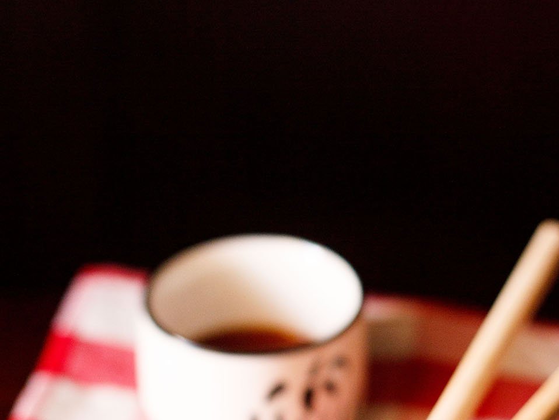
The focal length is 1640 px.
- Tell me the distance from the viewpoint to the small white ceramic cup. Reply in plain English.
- 52.1 centimetres or so.
